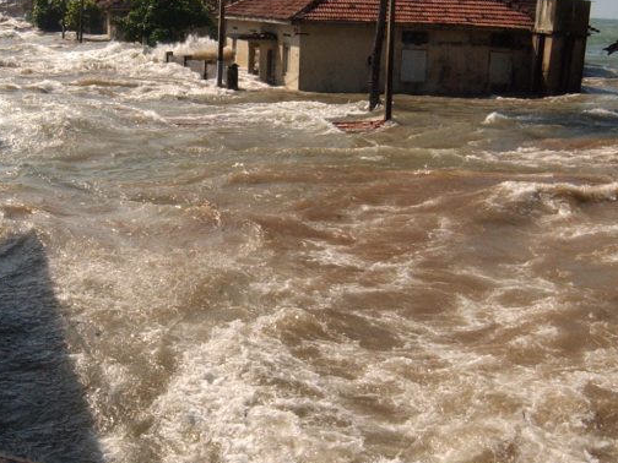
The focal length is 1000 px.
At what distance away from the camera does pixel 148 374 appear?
9.52 metres

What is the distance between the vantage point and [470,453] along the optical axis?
26.4 ft

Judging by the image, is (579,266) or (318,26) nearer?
(579,266)

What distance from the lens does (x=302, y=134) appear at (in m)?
24.9

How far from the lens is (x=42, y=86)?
34.6 m

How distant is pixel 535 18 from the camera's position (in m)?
35.6

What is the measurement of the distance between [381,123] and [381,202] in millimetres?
9449

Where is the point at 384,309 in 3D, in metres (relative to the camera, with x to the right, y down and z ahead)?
(0.86, 0.90, 11.59)

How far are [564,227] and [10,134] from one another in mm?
13715

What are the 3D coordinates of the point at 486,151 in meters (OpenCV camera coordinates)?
(4.01, -1.83, 22.88)

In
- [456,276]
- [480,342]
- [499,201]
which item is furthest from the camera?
[499,201]

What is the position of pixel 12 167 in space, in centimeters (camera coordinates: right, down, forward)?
(-590, -128, 1954)

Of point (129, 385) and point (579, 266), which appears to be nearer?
point (129, 385)

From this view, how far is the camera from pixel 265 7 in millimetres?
37988

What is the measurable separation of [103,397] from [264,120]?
61.7ft

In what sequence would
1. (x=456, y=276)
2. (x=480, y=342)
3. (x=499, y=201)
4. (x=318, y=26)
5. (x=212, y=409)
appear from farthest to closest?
(x=318, y=26), (x=499, y=201), (x=456, y=276), (x=480, y=342), (x=212, y=409)

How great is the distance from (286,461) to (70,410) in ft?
6.99

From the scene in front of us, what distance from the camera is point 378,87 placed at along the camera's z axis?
1212 inches

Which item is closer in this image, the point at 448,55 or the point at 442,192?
the point at 442,192

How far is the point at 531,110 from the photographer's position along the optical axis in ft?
101

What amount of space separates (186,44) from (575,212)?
1335 inches

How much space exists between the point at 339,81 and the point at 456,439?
27421 millimetres

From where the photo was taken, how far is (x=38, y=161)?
66.8 ft
